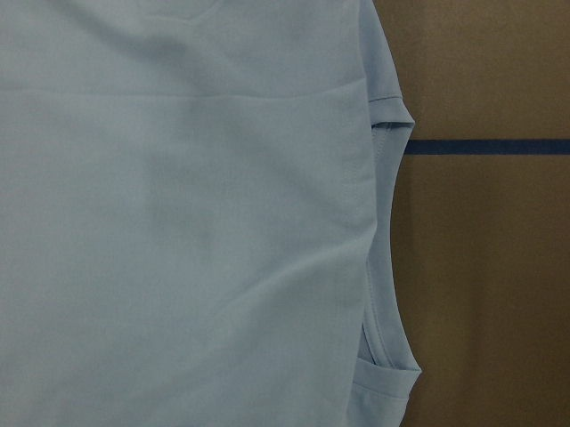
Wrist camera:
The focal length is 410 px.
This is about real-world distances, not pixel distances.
Question: Let me check the distance from pixel (90, 257) to pixel (51, 271).
Answer: About 1.4 in apart.

Question: So how far away from us is pixel (90, 257) in this picture?
Answer: Somewhere near 12.2 in.

Question: Guess how far pixel (62, 329) is from the lens.
Answer: Estimated at 12.2 in.

